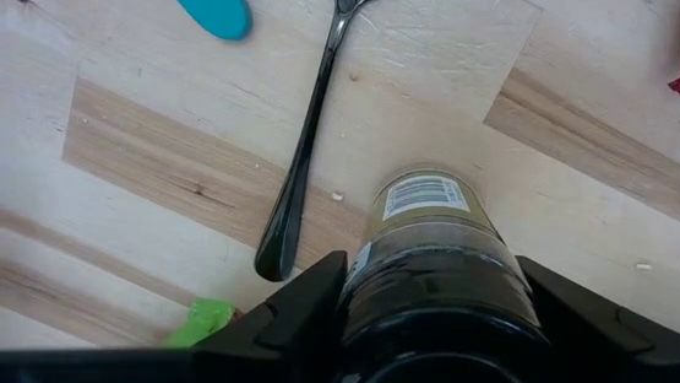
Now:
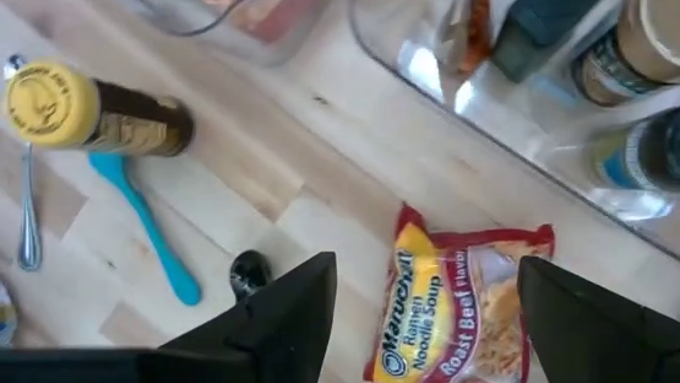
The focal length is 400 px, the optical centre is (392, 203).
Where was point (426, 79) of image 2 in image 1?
out of view
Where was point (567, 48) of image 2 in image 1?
out of view
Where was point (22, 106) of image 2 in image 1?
out of view
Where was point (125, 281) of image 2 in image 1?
[71, 31]
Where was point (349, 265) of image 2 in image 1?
out of view
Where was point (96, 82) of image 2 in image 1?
out of view
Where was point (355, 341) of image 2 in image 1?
[636, 21]
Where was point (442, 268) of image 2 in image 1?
out of view
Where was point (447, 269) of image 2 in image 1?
out of view
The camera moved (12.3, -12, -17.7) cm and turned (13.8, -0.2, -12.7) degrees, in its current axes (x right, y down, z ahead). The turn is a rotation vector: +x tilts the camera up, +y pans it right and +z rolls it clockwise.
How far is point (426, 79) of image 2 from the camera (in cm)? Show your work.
Same point in image 1: out of view, so can't triangulate
Depth by eye ≈ 30.4 cm
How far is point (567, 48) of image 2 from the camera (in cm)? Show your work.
Same point in image 1: out of view, so can't triangulate
Depth by eye ≈ 29.0 cm
